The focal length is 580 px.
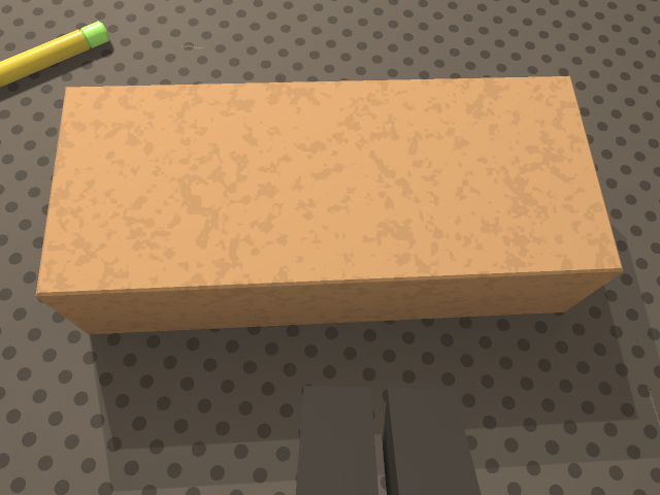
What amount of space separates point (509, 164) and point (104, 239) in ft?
0.415

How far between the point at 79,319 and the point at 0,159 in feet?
0.289

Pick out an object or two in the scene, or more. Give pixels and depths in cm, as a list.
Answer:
- box [322, 203]: 17.6 cm

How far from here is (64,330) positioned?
0.203m

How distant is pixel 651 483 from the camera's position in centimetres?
19.1

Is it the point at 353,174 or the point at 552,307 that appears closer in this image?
the point at 353,174

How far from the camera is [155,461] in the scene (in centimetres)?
18.7

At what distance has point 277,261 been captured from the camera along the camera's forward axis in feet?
0.552

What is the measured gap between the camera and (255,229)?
172mm

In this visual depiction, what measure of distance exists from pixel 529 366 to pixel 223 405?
0.108 metres

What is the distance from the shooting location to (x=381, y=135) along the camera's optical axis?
186mm

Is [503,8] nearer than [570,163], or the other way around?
[570,163]

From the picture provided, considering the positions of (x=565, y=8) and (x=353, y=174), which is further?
(x=565, y=8)

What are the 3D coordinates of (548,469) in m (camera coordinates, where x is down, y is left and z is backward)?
(0.074, -0.072, -0.191)

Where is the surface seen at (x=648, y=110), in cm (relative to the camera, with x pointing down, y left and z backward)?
(-5.9, -13.7, -25.0)

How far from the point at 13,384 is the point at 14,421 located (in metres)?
0.012

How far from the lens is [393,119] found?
0.620 ft

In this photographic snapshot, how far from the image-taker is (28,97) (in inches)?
9.44
